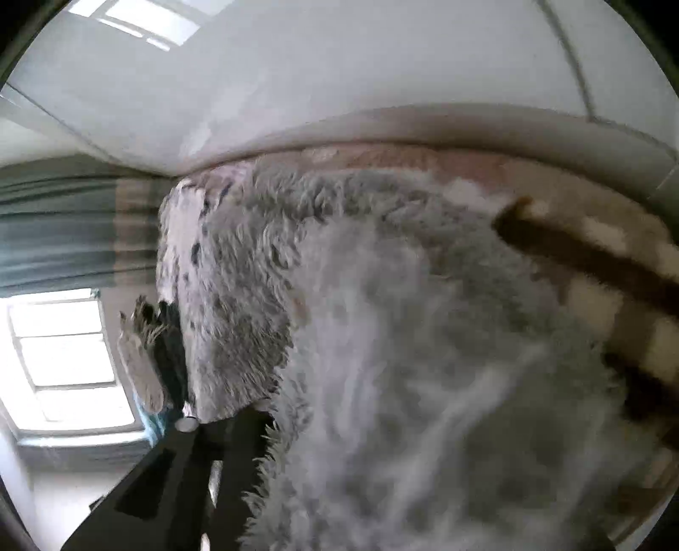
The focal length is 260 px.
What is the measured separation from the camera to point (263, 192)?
134mm

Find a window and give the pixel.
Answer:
(68, 360)

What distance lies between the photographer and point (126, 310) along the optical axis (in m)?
1.29

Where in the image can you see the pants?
(403, 360)

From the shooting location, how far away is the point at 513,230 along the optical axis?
0.08 m

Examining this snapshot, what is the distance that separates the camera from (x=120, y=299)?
4.026ft

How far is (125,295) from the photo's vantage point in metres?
1.24

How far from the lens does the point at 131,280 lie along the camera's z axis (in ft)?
4.05
